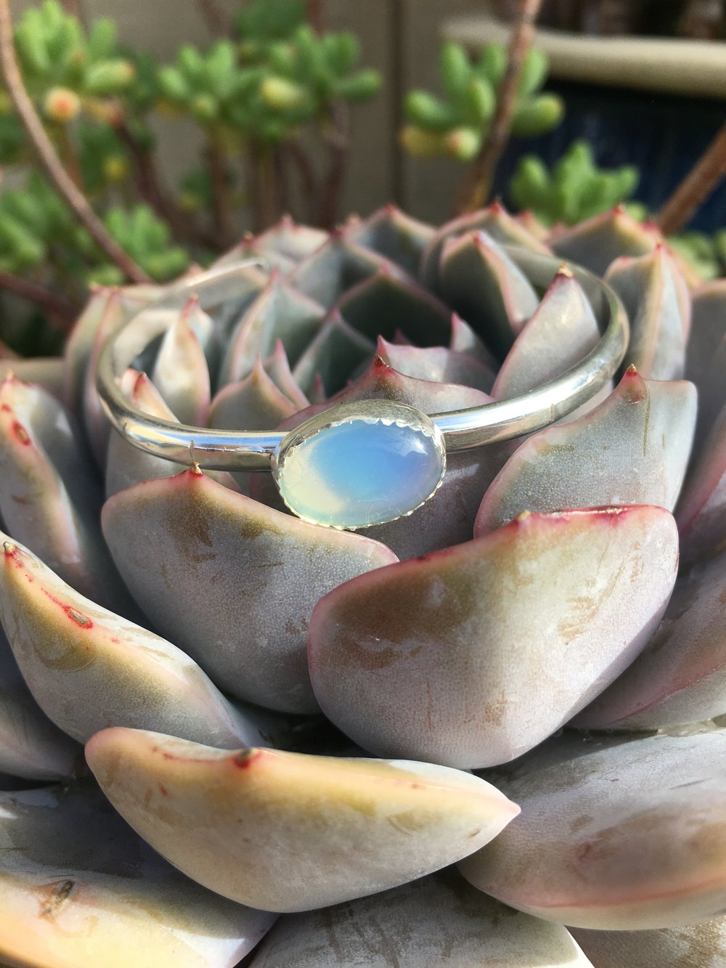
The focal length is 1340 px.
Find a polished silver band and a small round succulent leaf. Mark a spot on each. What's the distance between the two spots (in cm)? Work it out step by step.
Polished silver band: pixel (267, 444), depth ≈ 15.7 cm
Small round succulent leaf: pixel (292, 816), depth ≈ 12.7 cm
Gap in the image plane ≈ 3.6 cm
Depth gap = 15.7 - 12.7 = 3.0 cm
Distance = √(gap in the image plane² + depth gap²) = √(3.6² + 3.0²) = 4.7 cm
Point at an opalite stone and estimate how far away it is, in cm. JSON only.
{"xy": [360, 464], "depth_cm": 15.4}
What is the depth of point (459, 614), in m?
0.132
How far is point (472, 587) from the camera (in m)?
0.131
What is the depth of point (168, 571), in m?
0.146
